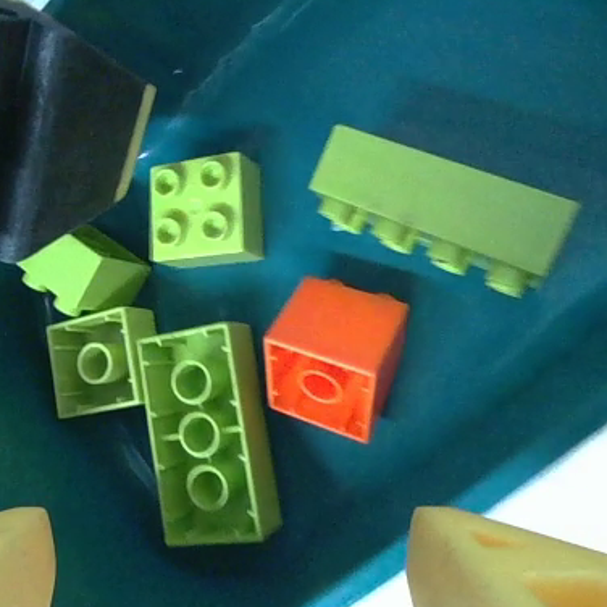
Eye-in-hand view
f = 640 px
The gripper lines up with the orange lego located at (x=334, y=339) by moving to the right.
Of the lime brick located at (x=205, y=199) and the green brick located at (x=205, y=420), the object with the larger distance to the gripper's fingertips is the lime brick.
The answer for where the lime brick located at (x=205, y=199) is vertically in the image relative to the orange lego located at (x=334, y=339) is up.
